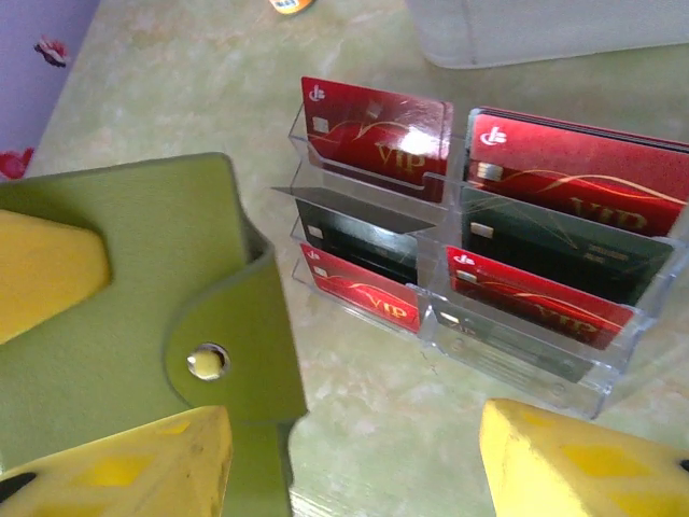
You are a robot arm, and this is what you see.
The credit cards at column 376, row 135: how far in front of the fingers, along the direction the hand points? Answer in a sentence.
I'd say 16.2 centimetres.

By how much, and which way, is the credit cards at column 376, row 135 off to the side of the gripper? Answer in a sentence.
It comes to 1.3 centimetres to the right.

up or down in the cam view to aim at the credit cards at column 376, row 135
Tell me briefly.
Direction: up.

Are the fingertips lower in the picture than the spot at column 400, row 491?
No.

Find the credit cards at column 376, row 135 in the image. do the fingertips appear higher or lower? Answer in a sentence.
In the image, the fingertips appear lower than the credit cards at column 376, row 135.

